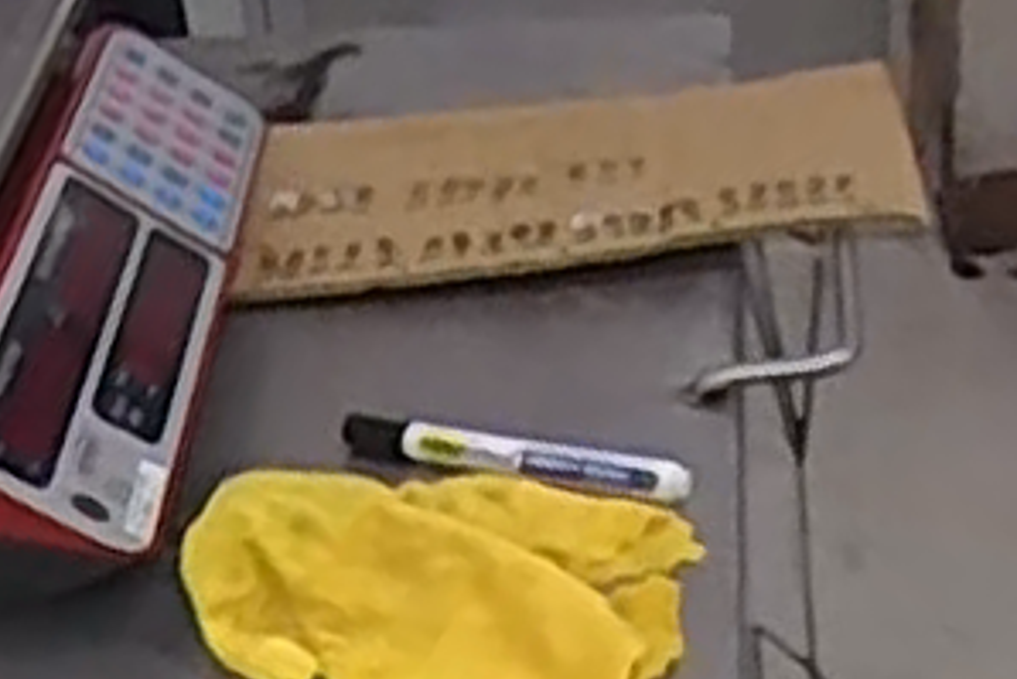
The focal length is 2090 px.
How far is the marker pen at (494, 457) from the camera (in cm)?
80.3
